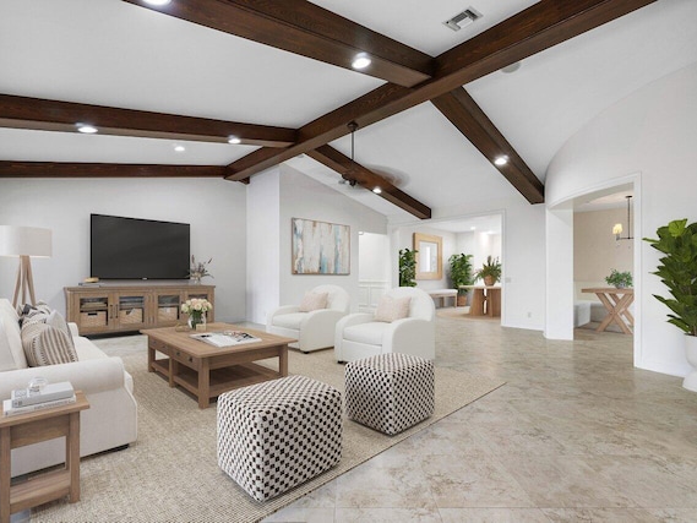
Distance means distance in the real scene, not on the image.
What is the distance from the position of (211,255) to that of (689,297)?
6.87m

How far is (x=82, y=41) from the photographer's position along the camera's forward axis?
2701mm

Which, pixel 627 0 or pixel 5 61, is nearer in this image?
pixel 627 0

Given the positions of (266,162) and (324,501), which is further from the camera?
(266,162)

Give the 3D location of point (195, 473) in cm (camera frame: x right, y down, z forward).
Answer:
(-80, 111, 201)

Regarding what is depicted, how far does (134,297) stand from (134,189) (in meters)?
1.81

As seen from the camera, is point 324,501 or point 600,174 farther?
point 600,174

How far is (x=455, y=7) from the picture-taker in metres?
2.75

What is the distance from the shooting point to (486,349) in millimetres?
5038

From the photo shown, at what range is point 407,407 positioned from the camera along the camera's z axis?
2.51 m

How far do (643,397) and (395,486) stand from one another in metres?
2.56

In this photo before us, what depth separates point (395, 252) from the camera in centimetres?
914

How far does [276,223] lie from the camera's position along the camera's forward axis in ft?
23.1

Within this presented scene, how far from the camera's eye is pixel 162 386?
3410 mm

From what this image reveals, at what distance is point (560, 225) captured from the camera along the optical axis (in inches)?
230

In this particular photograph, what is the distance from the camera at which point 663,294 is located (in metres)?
3.85

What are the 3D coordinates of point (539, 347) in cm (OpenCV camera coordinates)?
(262, 117, 519)

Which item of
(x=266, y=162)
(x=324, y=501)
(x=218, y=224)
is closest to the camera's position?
(x=324, y=501)

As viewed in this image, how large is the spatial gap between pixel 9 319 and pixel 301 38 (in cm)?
255

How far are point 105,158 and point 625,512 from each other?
6.67 metres

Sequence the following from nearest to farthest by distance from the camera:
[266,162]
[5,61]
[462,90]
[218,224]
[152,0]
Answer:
[152,0]
[5,61]
[462,90]
[266,162]
[218,224]

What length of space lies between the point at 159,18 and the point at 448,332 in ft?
18.6

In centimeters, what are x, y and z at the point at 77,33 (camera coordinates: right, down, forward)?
(-185, -156, 262)
